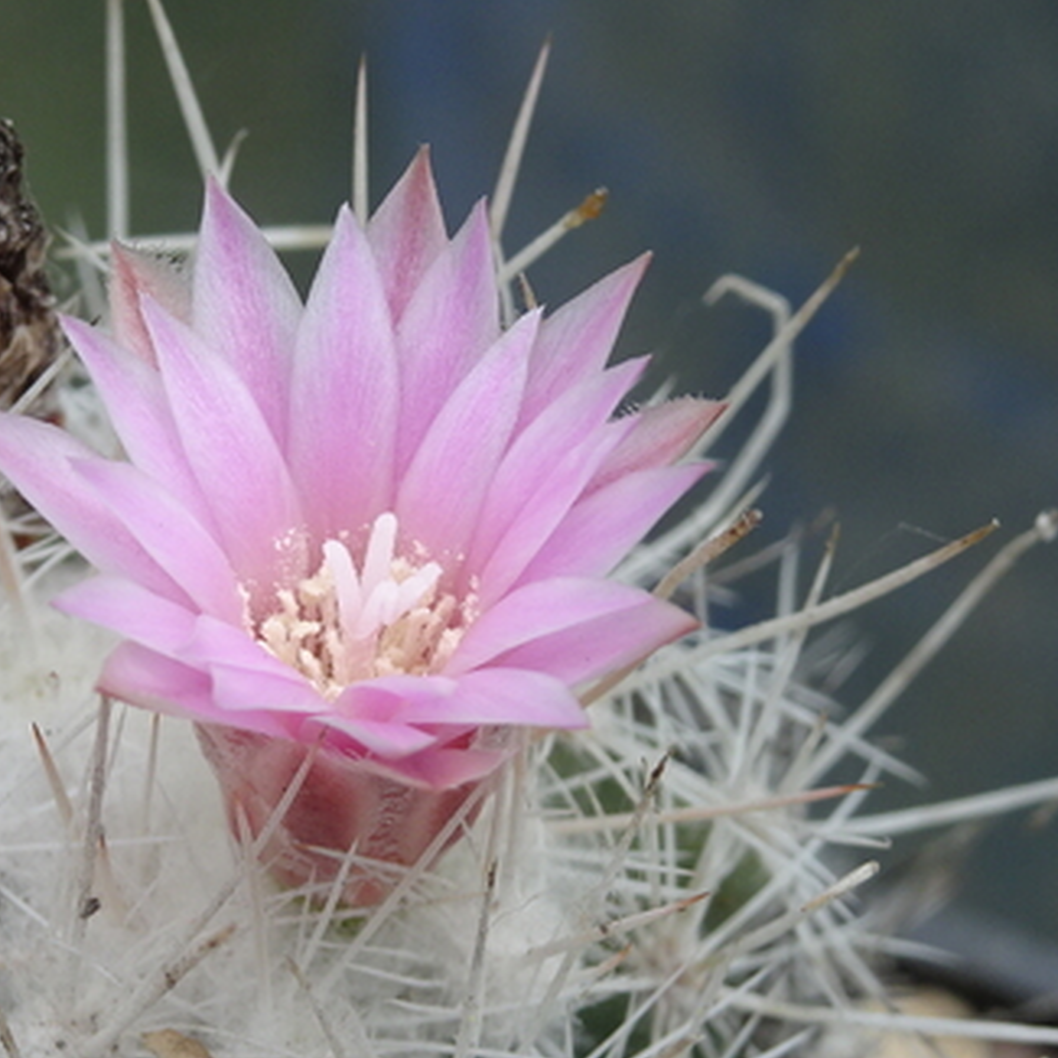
Distance (the spot at x=291, y=1017, the pink flower at x=356, y=519): 1.9 centimeters
estimated 3D distance, the spot at x=135, y=825 to the flower petal at x=343, y=392: 1.8 centimeters
the spot at x=291, y=1017 distance from lens: 13.3 centimeters
lens-to-flower center distance: 12.7 centimeters
depth of the flower petal at x=343, y=392: 13.1 centimeters
camera depth of the pink flower: 13.3 centimeters
